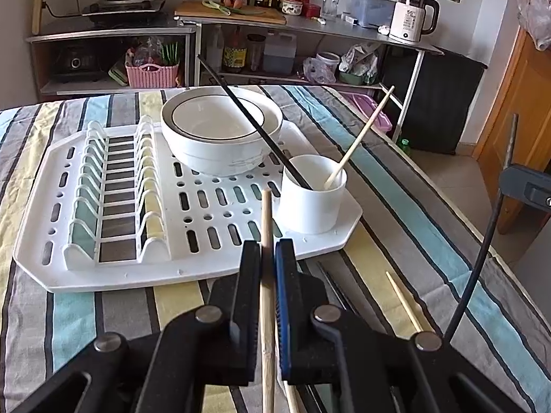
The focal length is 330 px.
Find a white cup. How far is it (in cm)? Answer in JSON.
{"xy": [304, 210], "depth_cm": 33.2}
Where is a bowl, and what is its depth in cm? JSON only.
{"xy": [201, 148], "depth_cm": 35.4}
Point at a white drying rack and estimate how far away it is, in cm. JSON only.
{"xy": [115, 212], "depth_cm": 34.5}
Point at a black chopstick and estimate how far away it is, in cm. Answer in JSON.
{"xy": [274, 148], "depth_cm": 34.5}
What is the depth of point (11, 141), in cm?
43.3
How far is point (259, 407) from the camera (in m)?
0.20
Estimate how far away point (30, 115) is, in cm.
50.2
